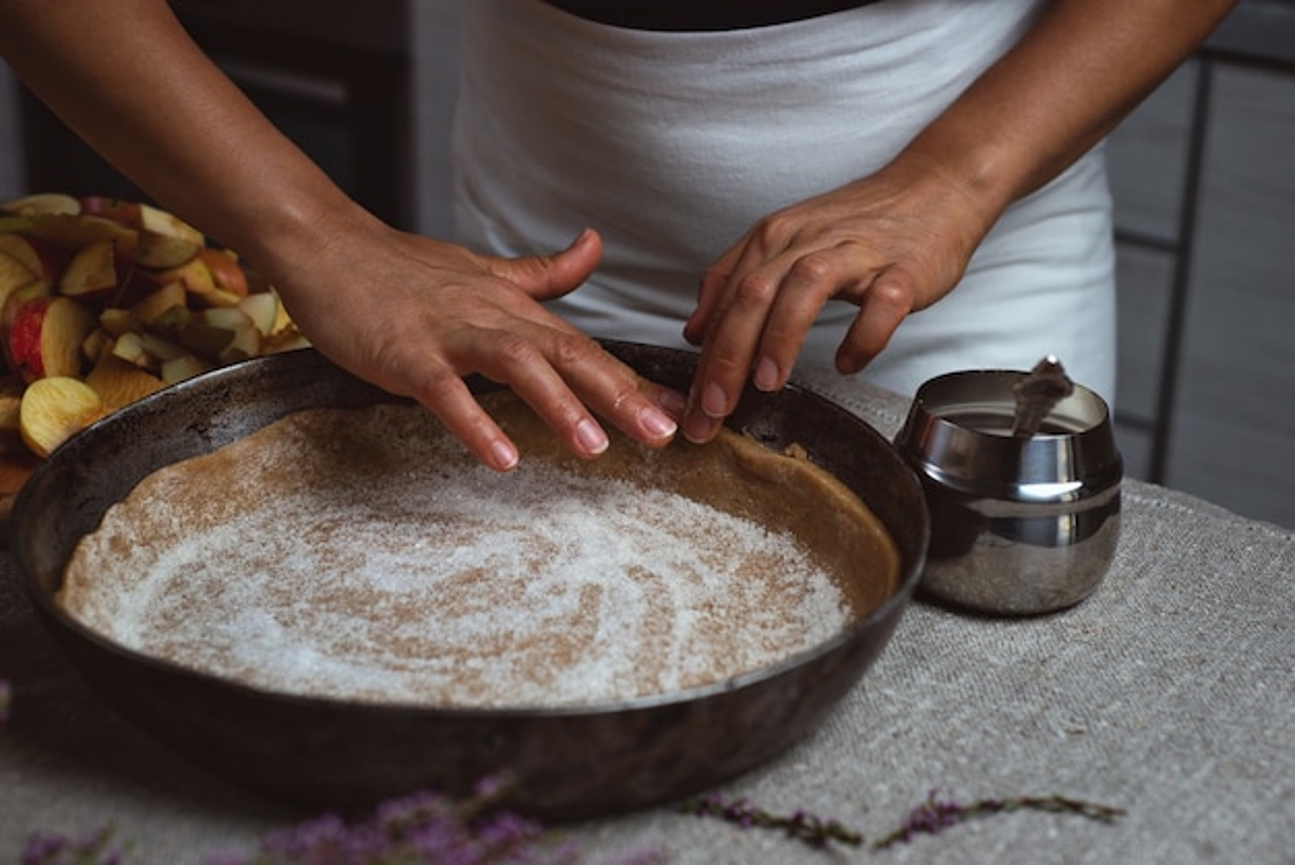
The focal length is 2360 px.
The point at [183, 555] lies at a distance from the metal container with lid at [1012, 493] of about 325 mm.
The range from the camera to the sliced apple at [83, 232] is 1073 mm.
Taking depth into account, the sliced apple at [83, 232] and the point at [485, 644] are 331 mm apart.
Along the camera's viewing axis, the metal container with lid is 894 mm out.
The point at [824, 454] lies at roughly 959 mm from the camera.
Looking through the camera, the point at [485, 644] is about 867 mm away.
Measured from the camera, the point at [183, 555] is 934 mm away.
